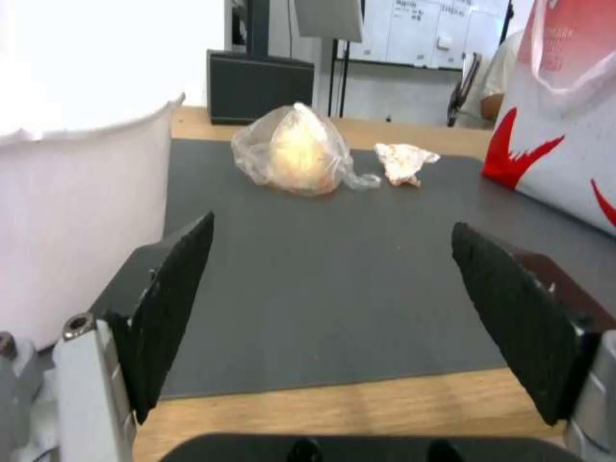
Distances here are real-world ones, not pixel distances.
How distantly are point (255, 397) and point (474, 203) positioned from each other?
1.120 feet

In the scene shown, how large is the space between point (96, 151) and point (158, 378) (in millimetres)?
96

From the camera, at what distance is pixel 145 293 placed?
0.270 ft

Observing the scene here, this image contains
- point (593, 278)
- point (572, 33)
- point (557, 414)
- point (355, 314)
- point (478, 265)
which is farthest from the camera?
point (572, 33)

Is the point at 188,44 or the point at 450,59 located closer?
the point at 188,44

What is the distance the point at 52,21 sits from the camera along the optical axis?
61.9cm

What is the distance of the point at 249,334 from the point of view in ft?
0.628

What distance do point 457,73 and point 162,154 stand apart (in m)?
3.539

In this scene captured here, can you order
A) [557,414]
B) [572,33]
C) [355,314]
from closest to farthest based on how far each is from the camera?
[557,414]
[355,314]
[572,33]

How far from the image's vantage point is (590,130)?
1.073ft

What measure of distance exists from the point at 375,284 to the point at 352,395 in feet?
0.284

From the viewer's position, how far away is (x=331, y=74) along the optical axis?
260.4cm

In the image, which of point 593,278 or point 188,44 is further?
point 188,44

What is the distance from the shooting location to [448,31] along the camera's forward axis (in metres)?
2.868

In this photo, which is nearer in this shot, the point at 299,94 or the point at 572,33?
the point at 572,33

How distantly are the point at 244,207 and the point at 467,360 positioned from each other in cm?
22.1

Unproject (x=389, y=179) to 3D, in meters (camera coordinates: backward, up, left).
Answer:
(-0.411, 0.053, -0.108)

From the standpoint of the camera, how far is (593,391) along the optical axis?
70 mm

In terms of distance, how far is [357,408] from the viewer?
162mm

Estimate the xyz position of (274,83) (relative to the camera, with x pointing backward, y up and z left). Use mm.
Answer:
(-585, 211, 62)

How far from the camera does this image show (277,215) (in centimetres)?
31.2

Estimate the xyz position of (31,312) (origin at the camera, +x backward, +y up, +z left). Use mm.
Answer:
(-147, -28, 131)

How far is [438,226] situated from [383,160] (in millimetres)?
139
